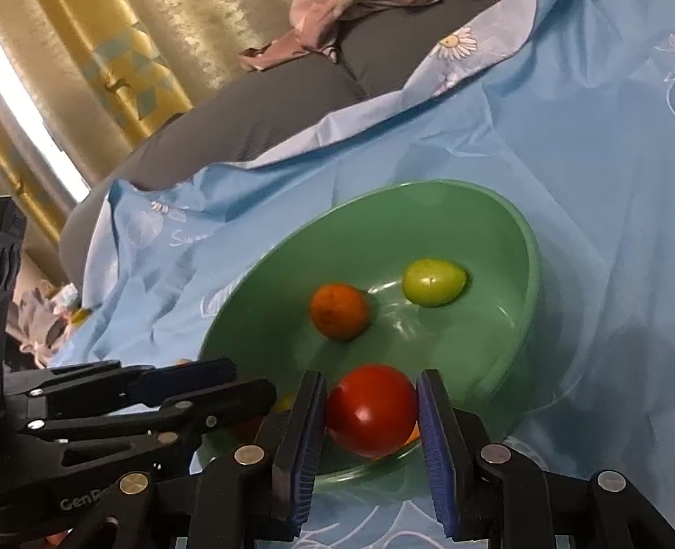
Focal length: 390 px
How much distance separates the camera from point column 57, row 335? around 30.1 in
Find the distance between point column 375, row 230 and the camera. around 11.1 in
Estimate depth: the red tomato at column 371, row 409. around 4.3 in
